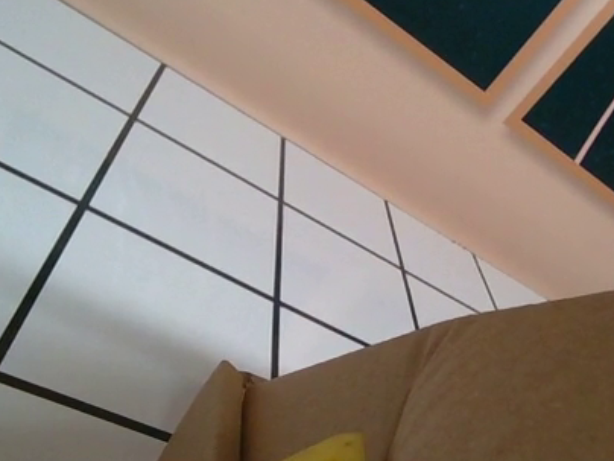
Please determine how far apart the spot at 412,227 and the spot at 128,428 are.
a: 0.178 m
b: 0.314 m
b
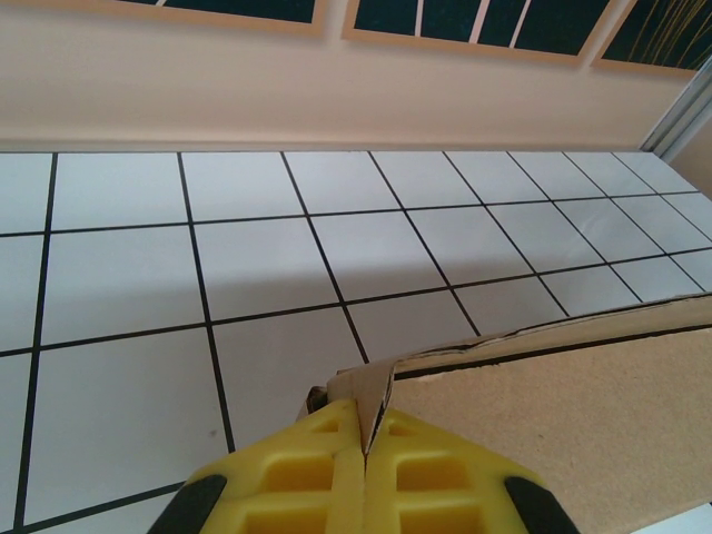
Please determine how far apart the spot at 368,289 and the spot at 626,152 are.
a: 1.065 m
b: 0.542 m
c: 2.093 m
b
